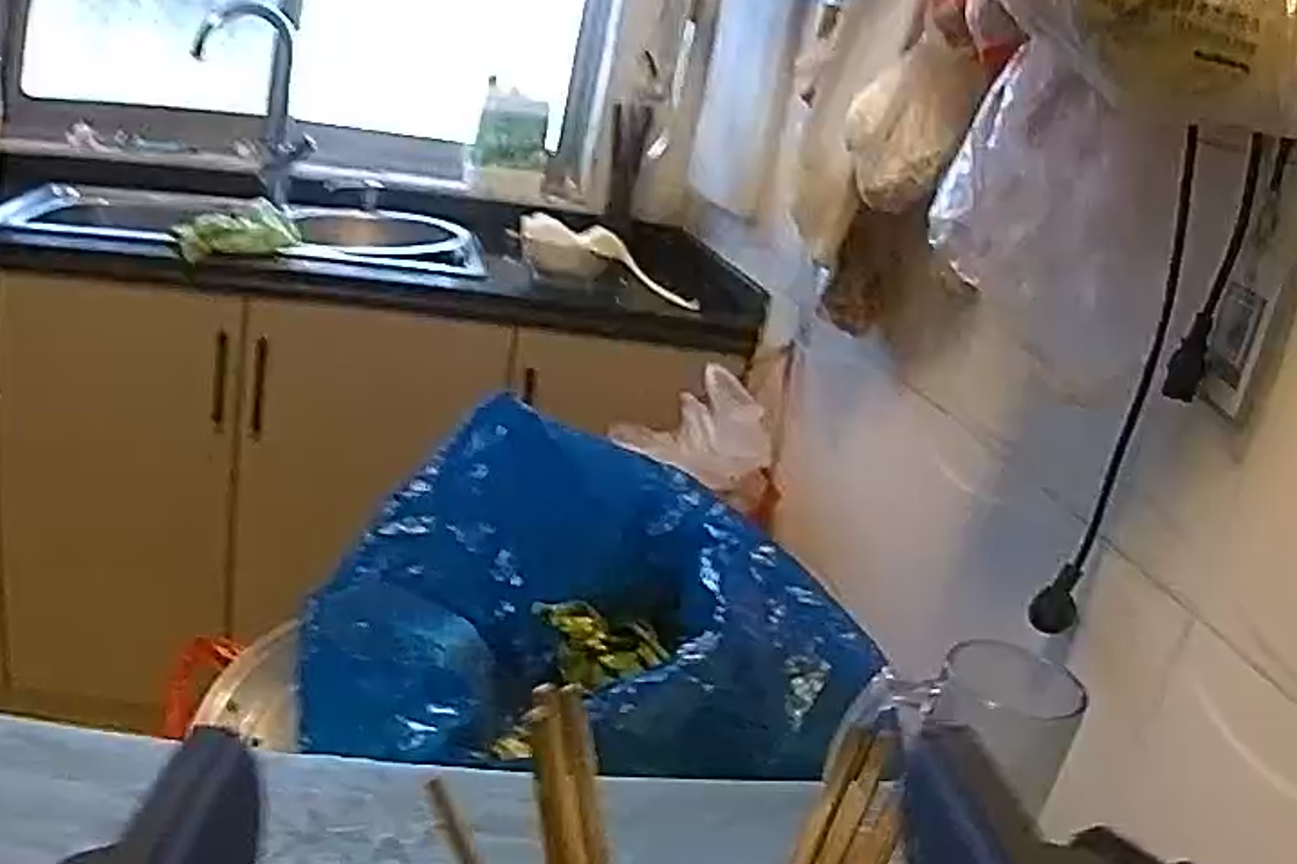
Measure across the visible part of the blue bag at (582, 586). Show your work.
Physical size ≈ 40.7 cm
Edges: (338, 570), (835, 603)
Size in the image = √((835 - 338)² + (603 - 570)²) = 498 px
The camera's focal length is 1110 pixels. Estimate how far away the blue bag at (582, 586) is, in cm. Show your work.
Depth = focal length · physical size / size in the image = 1110 · 40.7 / 498 = 90.7 cm
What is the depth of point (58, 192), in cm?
166.7
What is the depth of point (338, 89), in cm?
196.6
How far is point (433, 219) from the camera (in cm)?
186.1
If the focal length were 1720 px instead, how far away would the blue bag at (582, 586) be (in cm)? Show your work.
Depth = focal length · physical size / size in the image = 1720 · 40.7 / 498 = 140.6 cm
